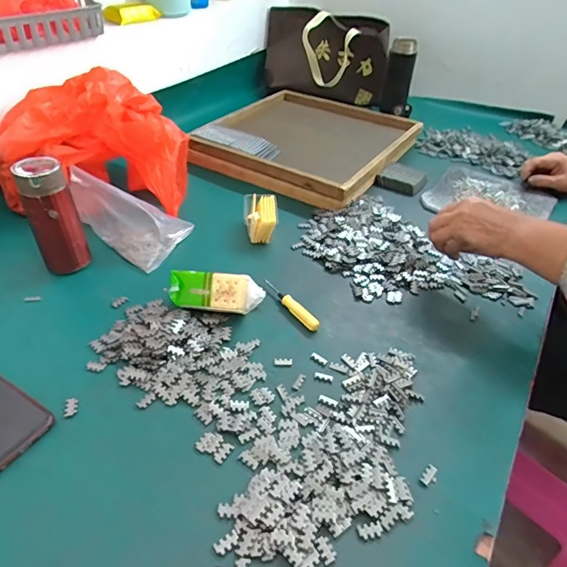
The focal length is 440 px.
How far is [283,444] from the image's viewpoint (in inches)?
17.82

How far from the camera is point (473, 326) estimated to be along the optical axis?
0.598m

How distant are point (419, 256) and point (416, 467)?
1.151 ft

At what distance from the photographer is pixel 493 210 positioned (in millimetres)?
564

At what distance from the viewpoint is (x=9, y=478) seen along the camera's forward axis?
16.64 inches

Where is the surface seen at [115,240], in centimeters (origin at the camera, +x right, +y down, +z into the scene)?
(-27.0, -6.9, 69.8)

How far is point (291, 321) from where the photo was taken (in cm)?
59.3

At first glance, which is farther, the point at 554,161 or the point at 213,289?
the point at 554,161

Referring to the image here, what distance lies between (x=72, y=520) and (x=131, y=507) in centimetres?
5.2

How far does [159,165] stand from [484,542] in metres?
0.670

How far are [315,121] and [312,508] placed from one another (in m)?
0.832

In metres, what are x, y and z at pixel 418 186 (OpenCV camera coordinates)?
(0.264, -0.190, 0.853)

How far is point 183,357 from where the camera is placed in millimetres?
523

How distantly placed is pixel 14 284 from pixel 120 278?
147 mm

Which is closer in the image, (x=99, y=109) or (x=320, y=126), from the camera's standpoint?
(x=99, y=109)

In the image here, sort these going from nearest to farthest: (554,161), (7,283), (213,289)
(213,289), (7,283), (554,161)

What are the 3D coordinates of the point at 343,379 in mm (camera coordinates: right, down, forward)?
(72, 115, 521)

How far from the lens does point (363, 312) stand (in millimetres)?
610

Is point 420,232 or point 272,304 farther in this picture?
point 420,232

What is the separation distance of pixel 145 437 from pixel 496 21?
3.997 ft

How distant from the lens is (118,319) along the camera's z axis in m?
0.582

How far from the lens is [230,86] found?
123.5 cm

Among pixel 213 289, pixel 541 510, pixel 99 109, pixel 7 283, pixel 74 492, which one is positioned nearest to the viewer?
pixel 74 492
